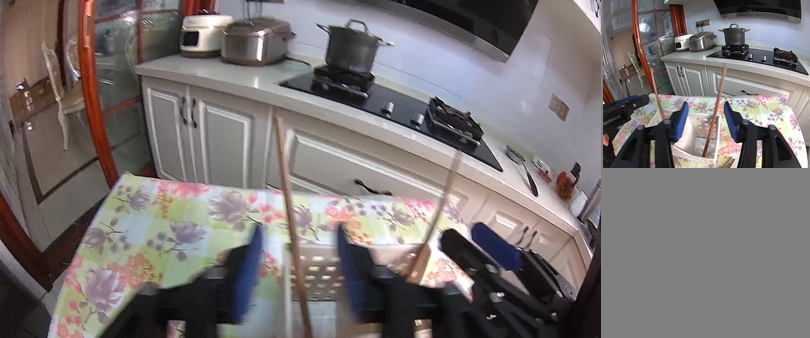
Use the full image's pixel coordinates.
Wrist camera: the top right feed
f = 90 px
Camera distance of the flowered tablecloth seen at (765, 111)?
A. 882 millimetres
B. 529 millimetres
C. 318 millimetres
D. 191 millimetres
C. 318 millimetres
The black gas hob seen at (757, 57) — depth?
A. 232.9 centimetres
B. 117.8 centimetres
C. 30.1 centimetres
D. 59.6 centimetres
D. 59.6 centimetres
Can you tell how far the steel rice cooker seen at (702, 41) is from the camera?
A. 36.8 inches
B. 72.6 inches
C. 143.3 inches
A. 36.8 inches
